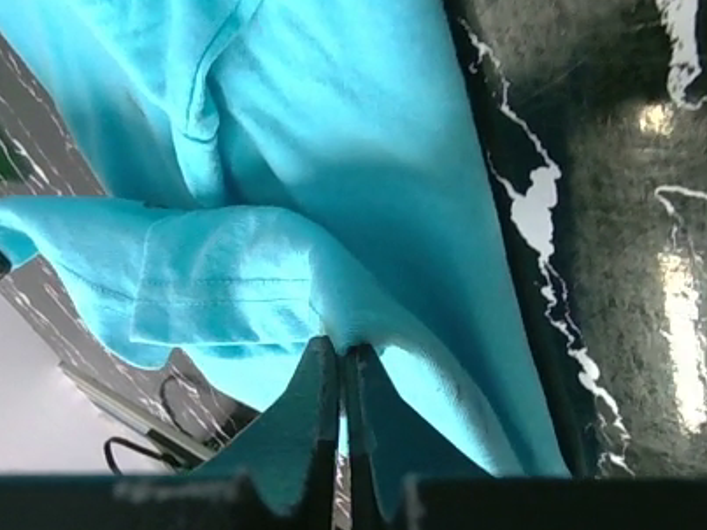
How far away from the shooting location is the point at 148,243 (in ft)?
0.69

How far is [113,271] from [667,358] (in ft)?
0.53

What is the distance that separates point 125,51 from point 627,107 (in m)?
0.12

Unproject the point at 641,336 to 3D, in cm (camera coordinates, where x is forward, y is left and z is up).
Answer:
(16.7, -7.0, -1.7)

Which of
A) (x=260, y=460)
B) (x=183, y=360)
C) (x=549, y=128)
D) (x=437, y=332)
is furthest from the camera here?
(x=183, y=360)

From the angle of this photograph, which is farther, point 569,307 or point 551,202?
point 569,307

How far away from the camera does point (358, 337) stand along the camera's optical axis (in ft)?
0.46

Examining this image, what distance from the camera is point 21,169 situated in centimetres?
38.7

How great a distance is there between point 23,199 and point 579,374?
19.0cm

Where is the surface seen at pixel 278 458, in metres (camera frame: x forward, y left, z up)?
(0.082, 0.009, -0.023)

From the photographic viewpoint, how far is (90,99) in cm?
24.4

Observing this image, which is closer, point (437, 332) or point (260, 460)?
point (260, 460)

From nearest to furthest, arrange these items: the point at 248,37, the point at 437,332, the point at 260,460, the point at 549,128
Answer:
the point at 260,460
the point at 549,128
the point at 248,37
the point at 437,332

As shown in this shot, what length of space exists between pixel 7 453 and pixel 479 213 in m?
0.89

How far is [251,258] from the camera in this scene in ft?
0.62

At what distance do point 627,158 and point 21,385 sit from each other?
0.89m

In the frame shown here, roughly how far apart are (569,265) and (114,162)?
6.97 inches

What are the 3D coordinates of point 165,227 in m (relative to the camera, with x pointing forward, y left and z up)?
(0.211, 0.058, 0.012)

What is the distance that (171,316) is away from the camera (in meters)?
0.20

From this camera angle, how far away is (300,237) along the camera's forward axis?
7.15 inches

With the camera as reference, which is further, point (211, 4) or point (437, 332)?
point (437, 332)

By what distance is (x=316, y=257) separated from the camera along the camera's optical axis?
173 mm

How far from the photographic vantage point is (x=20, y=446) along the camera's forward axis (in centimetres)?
88.3
